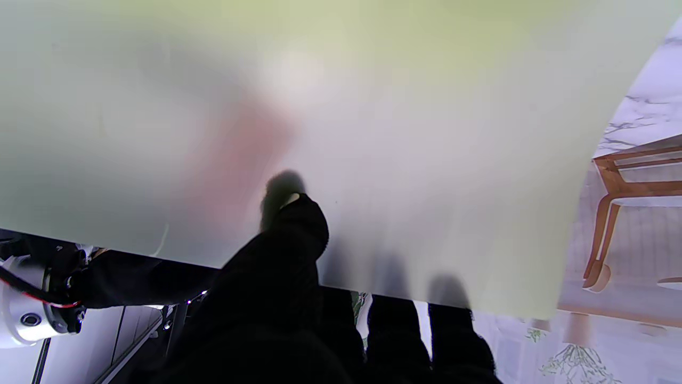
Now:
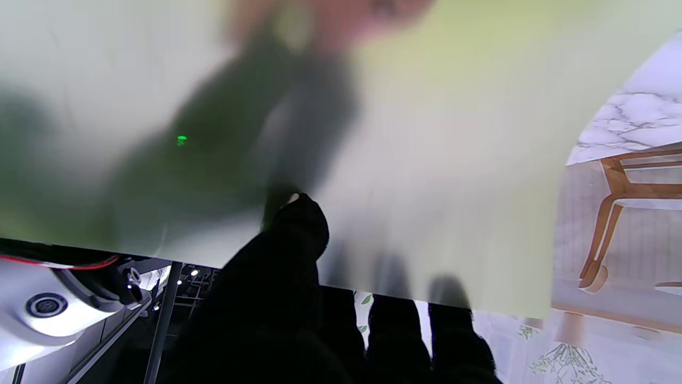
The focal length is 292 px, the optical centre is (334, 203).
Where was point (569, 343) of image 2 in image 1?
[577, 344]
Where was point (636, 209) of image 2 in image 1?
[633, 208]
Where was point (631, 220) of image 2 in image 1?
[630, 218]
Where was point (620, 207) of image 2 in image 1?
[617, 206]
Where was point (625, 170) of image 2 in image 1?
[620, 170]
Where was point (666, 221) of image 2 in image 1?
[663, 218]
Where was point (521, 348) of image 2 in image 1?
[530, 351]
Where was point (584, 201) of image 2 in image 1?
[582, 202]
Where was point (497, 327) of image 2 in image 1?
[505, 331]
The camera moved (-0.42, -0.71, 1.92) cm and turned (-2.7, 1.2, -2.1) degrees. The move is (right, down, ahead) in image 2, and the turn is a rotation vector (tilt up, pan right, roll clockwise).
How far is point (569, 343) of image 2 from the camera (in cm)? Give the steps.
Match in image 1: (577, 344)
Lens distortion: small
With the camera's turn undone = (577, 344) rotated by (2.7, -1.2, 2.1) degrees = (557, 334)
Parallax in x = 557 - 569 = -12 px
Pixels from centre = 557 - 334 = 223 px
Depth = (focal length * move right - pixels from centre * move ahead) / parallax = (292 * (-0.42) - 223 * 1.92) / (-12) = (-122.64 - 428.16) / (-12) = -550.8 / (-12) = 45.9 cm
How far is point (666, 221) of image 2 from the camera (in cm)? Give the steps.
Match in image 1: (663, 218)
Lens distortion: too large to triangulate
Estimated depth: about 40.8 cm
